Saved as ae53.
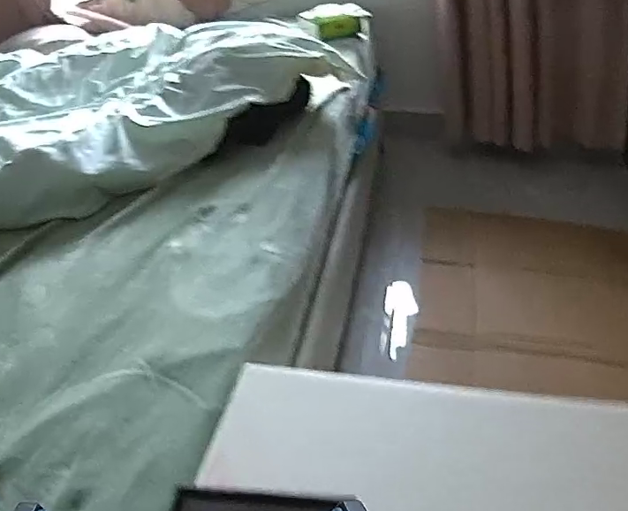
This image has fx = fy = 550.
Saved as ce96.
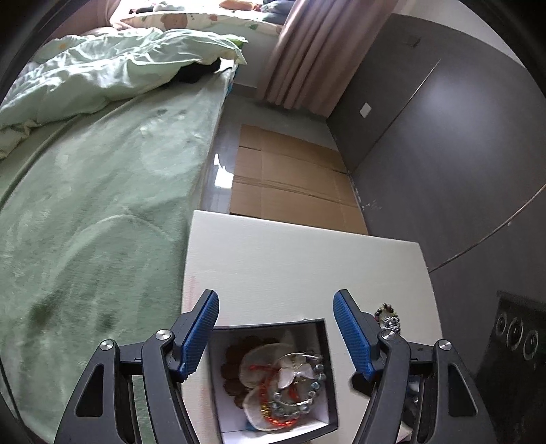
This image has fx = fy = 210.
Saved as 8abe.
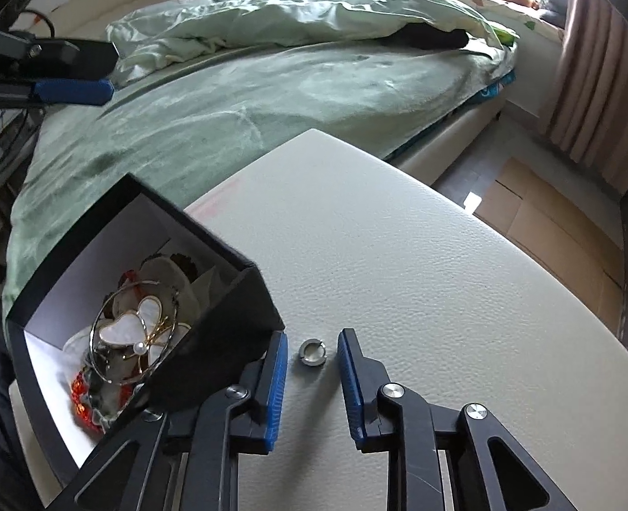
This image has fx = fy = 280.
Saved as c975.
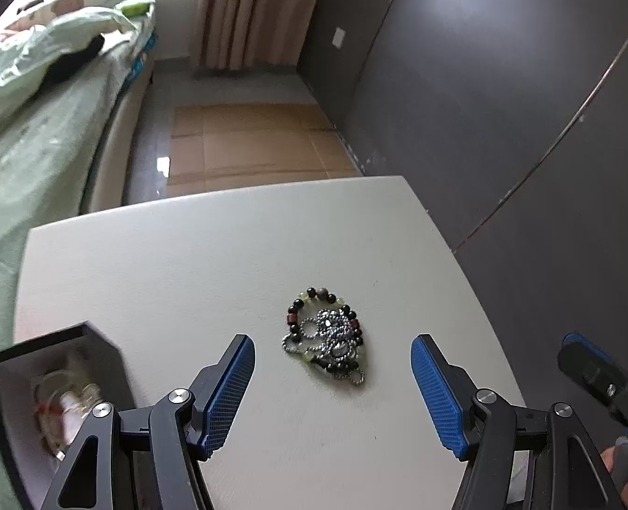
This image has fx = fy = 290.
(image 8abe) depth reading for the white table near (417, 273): 140 millimeters
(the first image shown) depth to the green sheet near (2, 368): 446 millimeters
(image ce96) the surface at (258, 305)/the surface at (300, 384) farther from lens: the surface at (258, 305)
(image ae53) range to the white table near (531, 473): 319 millimeters
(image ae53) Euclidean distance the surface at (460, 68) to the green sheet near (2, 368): 1431 millimeters
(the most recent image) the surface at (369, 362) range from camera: 202 millimeters
